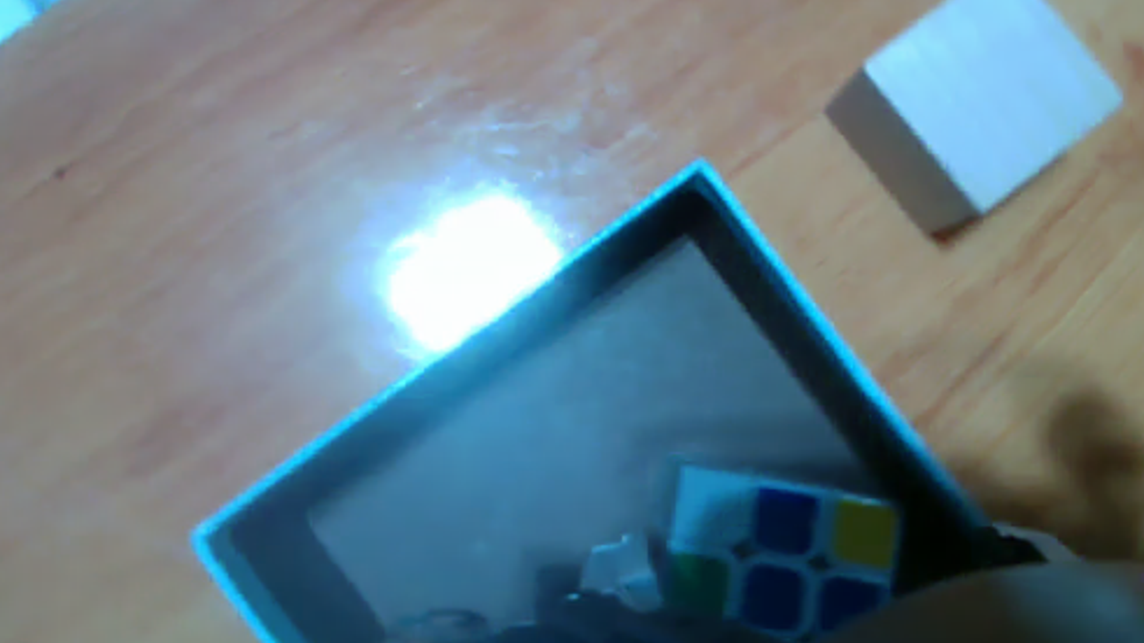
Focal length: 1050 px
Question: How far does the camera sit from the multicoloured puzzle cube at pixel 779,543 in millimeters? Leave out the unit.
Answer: 255

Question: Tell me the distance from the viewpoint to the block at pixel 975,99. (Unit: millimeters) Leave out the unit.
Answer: 273

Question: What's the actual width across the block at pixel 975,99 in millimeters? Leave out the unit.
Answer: 64

